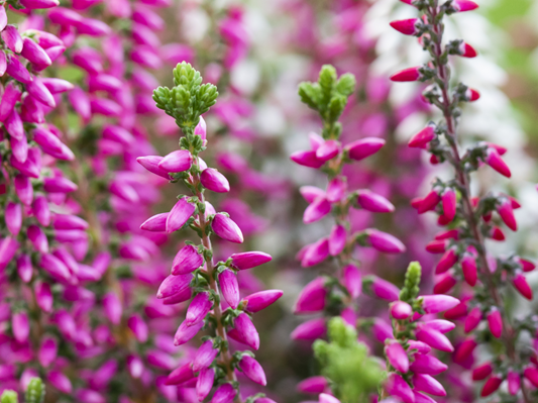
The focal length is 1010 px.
What's the depth of the heather sprig seen at 338,205 in this frame? Reply in plain English.
Answer: I'd estimate 13.6 cm.
